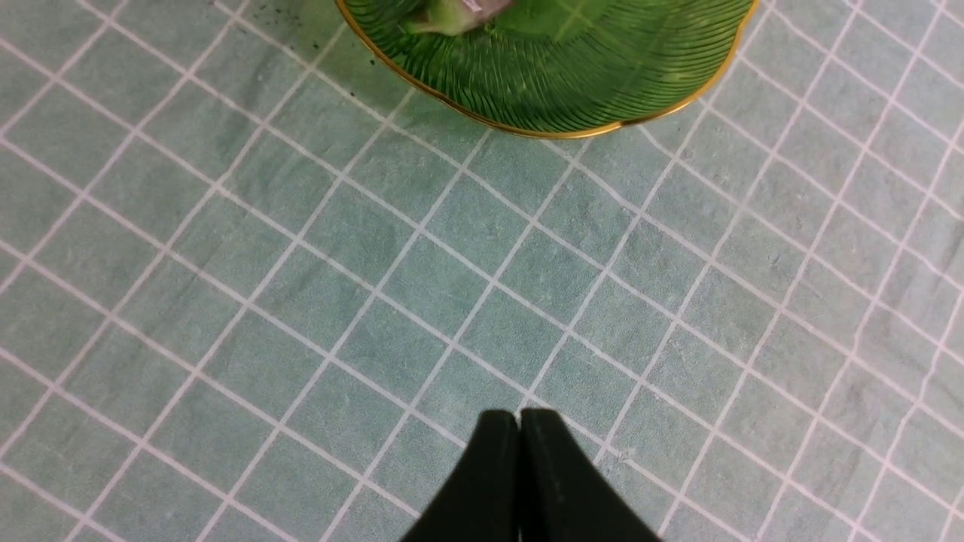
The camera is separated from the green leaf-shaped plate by 39 centimetres.
